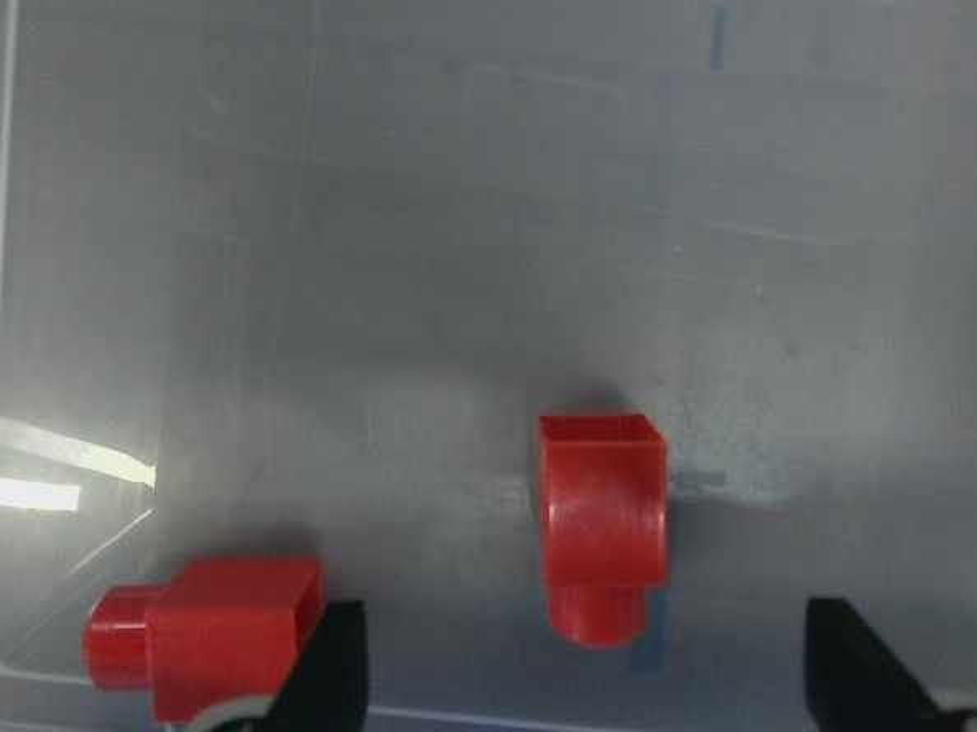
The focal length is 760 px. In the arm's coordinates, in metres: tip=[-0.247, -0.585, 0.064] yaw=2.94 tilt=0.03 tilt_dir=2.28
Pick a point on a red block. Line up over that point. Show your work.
Red block: pixel (602, 542)
Where the gripper would land: (578, 559)
Gap right in the picture ≈ 0.006 m
Gap up in the picture ≈ 0.004 m
Picture right, in the arm's axes = (cos(yaw), sin(yaw)) = (cos(2.94), sin(2.94)) = (-0.980, 0.200)
Picture up, in the arm's axes = (-sin(yaw), cos(yaw)) = (-0.200, -0.980)
Move = gap right × picture right + gap up × picture up = 0.006 × (-0.980, 0.200) + 0.004 × (-0.200, -0.980) = (-0.007, -0.003) m
New position = tip + move = (-0.247, -0.585) + (-0.007, -0.003) = (-0.254, -0.588) m
Distance to move = √((-0.007)² + (-0.003)²) = 0.008 m
Already lined up (within 0.02 m)? 0.008 < 0.02, so yes
